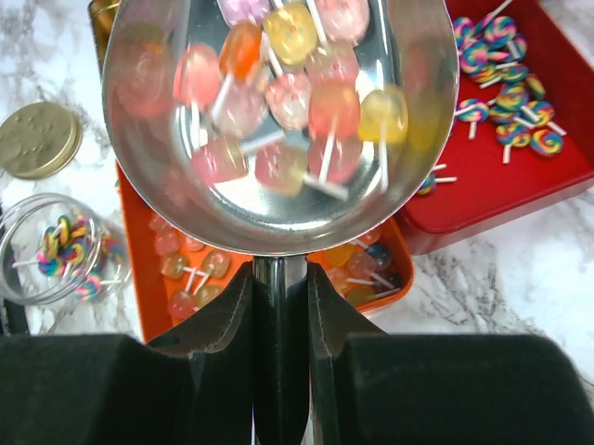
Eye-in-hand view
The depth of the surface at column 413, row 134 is 139 millimetres.
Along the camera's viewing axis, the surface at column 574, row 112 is 307 millimetres out.
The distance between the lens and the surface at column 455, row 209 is 303 millimetres.
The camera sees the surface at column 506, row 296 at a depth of 282 millimetres.
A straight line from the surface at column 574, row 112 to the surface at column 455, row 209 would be 133 millimetres long.
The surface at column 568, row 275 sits 283 millimetres from the camera.
